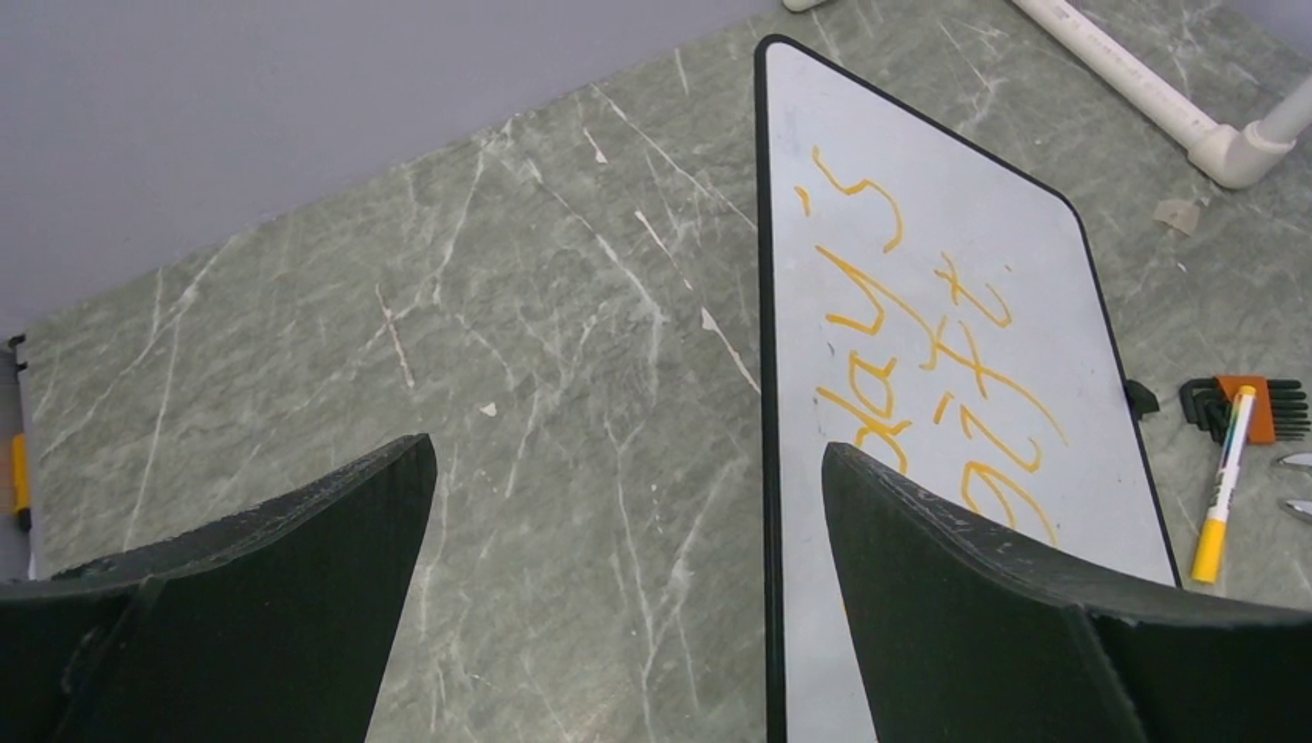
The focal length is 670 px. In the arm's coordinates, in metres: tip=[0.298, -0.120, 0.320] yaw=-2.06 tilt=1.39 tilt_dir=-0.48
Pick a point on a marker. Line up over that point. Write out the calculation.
Marker: at (1204, 573)
Going straight down, the gripper lands at: (675, 639)
Gap right in the picture ≈ 0.326 m
Gap up in the picture ≈ 0.037 m
Picture right, in the arm's axes = (cos(yaw), sin(yaw)) = (cos(-2.06), sin(-2.06)) = (-0.470, -0.883)
Picture up, in the arm's axes = (-sin(yaw), cos(yaw)) = (0.883, -0.470)
Move = gap right × picture right + gap up × picture up = 0.326 × (-0.470, -0.883) + 0.037 × (0.883, -0.470) = (-0.121, -0.305) m
Goal = tip + move = (0.298, -0.120) + (-0.121, -0.305) = (0.177, -0.425) m
Length of the move = √((-0.121)² + (-0.305)²) = 0.328 m
Already lined up (within 0.02 m)? 0.328 ≥ 0.02, so no
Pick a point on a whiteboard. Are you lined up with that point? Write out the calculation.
Whiteboard: at (941, 362)
Going straight down, the gripper lands at: (675, 639)
Gap right in the picture ≈ 0.145 m
Gap up in the picture ≈ 0.119 m
Picture right, in the arm's axes = (cos(yaw), sin(yaw)) = (cos(-2.06), sin(-2.06)) = (-0.470, -0.883)
Picture up, in the arm's axes = (-sin(yaw), cos(yaw)) = (0.883, -0.470)
Move = gap right × picture right + gap up × picture up = 0.145 × (-0.470, -0.883) + 0.119 × (0.883, -0.470) = (0.037, -0.184) m
Goal = tip + move = (0.298, -0.120) + (0.037, -0.184) = (0.335, -0.304) m
Length of the move = √(0.037² + (-0.184)²) = 0.188 m
Lined up (within 0.02 m)? 0.188 ≥ 0.02, so no
